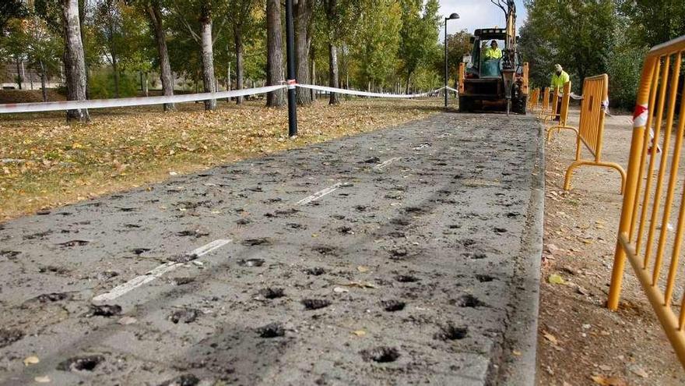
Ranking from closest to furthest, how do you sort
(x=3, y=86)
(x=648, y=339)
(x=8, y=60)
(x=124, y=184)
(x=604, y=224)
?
(x=648, y=339)
(x=604, y=224)
(x=124, y=184)
(x=8, y=60)
(x=3, y=86)

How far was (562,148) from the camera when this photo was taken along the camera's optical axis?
435 inches

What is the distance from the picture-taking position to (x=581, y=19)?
37312 millimetres

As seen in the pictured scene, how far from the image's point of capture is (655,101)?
3.10 meters

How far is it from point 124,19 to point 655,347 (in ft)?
118

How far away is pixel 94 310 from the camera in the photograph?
274 cm

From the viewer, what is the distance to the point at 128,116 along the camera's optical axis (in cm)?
1792

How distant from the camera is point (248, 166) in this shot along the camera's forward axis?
24.2ft

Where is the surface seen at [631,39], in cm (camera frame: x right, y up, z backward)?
(1350, 716, -2458)

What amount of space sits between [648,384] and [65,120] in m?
16.2

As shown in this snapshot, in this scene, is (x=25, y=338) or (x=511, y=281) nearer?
(x=25, y=338)

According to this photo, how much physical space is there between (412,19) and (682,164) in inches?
1628

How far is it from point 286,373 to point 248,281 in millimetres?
1062

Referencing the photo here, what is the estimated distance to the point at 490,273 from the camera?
3324 mm

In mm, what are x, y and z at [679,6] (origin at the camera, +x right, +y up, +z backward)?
(12527, 6906, -19547)

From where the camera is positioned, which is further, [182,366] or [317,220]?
[317,220]

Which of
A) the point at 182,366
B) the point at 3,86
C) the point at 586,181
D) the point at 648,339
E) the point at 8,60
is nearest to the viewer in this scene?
the point at 182,366

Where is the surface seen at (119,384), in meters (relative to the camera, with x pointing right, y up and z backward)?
(-0.88, -0.76, -2.08)

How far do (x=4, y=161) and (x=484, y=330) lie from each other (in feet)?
24.2

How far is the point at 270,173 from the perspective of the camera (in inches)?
269

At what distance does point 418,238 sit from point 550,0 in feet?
133

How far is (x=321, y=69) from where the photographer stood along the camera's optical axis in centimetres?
5094
